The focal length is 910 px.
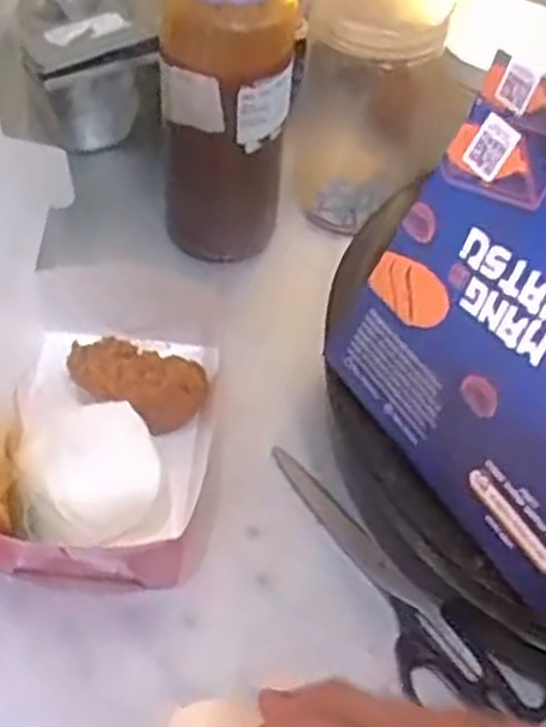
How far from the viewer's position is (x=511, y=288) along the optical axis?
416 millimetres

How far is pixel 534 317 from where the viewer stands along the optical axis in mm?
411

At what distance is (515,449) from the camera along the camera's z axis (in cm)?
42.9

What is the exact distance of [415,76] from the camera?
0.639m

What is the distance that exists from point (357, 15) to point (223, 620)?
0.371m

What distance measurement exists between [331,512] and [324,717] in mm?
184

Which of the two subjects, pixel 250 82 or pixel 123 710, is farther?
pixel 250 82

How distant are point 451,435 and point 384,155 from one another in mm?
329

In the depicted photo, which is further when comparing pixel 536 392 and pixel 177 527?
pixel 177 527

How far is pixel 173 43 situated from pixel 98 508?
0.277m

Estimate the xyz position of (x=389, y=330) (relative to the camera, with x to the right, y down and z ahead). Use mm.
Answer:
(59, -17, 472)

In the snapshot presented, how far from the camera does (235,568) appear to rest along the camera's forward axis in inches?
20.51

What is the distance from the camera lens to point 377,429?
488 mm

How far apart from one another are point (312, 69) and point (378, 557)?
1.126 feet

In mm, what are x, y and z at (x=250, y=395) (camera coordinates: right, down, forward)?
(-15, 20, 587)

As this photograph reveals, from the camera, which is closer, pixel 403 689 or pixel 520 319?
pixel 520 319

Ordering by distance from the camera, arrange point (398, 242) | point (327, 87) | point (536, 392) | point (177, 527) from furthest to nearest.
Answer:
point (327, 87), point (177, 527), point (398, 242), point (536, 392)

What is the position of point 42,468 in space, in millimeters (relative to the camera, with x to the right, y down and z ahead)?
(-124, 57, 488)

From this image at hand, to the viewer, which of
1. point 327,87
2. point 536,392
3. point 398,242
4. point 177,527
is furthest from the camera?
point 327,87

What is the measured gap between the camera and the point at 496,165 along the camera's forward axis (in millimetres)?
414

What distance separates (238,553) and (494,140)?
0.265 metres

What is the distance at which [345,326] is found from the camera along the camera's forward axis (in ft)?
1.665

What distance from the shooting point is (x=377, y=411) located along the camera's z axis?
19.16 inches
